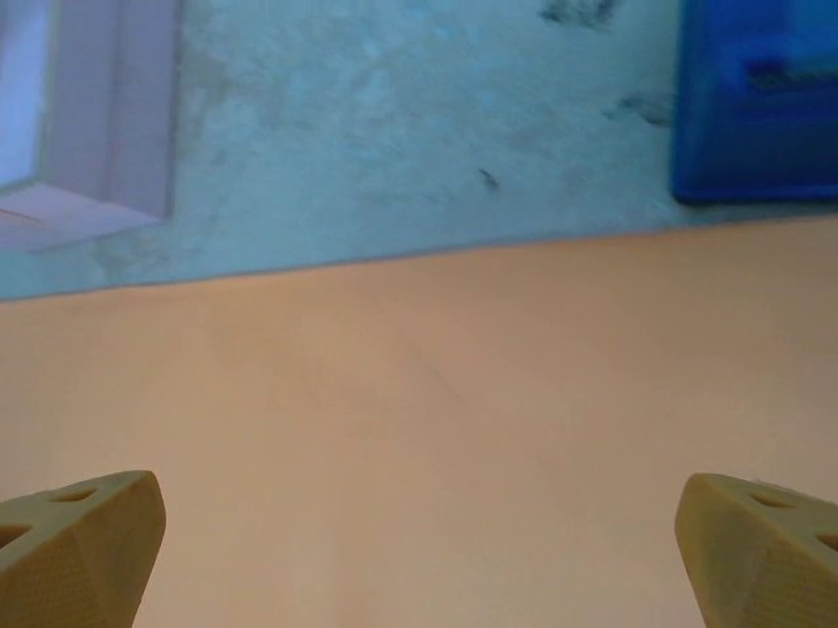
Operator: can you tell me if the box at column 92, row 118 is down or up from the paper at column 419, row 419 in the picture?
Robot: up
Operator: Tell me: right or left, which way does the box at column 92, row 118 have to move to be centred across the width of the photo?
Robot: right
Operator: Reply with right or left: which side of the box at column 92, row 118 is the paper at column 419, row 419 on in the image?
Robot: right
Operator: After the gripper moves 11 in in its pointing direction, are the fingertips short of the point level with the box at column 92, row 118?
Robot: No
